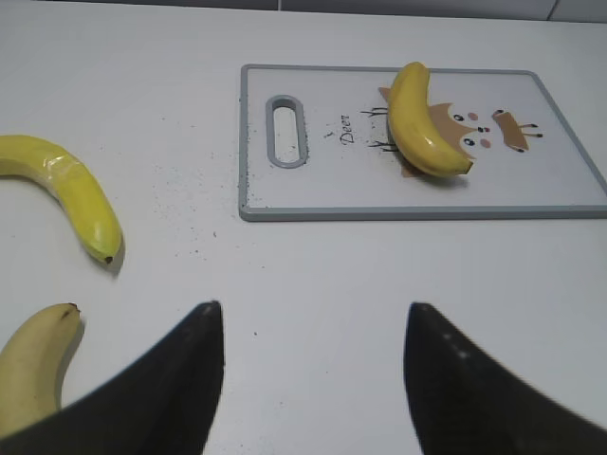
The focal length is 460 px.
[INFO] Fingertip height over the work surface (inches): 8
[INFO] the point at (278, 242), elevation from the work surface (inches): 0
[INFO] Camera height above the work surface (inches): 13
